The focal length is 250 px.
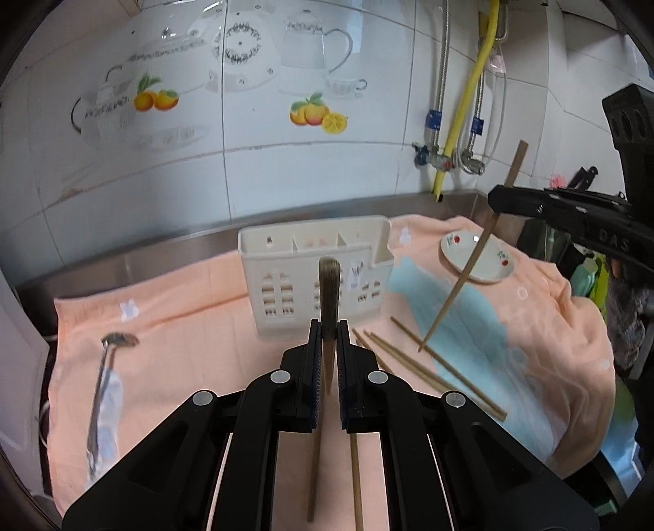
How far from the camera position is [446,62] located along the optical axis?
1.037 ft

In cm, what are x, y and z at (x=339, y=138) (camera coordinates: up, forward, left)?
(20.9, 38.2, -1.7)

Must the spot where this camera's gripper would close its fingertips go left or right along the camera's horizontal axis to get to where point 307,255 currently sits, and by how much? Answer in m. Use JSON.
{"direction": "left", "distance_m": 0.023}

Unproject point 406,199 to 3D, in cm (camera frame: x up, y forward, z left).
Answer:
(13.6, 50.0, -16.1)

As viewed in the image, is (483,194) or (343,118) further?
(483,194)

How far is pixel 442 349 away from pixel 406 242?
27.6cm

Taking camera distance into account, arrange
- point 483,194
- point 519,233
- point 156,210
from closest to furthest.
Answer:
point 156,210 → point 519,233 → point 483,194

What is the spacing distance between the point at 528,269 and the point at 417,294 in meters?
0.301

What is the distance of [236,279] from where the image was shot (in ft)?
1.235

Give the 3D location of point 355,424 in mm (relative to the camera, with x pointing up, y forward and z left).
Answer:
(-50, 67, -8)

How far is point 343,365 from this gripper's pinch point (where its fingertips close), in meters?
0.043

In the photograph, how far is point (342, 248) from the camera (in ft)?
0.897

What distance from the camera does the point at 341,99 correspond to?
1.118 feet

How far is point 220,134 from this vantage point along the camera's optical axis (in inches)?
11.60

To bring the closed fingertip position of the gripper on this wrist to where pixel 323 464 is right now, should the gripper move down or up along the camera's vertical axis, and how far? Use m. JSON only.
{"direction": "down", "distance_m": 0.175}

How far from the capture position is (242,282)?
38.4 cm

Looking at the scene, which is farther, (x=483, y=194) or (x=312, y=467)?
(x=483, y=194)

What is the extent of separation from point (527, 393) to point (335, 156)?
1.624 ft

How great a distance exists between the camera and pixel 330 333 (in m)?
0.118

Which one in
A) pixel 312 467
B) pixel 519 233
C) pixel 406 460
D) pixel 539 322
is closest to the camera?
pixel 406 460

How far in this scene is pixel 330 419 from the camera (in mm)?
248

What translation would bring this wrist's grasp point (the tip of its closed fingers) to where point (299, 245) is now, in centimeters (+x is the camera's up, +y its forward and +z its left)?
(5.9, 19.8, 3.9)

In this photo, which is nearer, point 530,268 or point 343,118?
point 343,118

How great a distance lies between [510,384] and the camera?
26.9cm

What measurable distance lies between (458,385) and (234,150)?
45.4 cm

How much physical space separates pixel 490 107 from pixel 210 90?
0.662m

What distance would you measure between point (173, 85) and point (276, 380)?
1.178ft
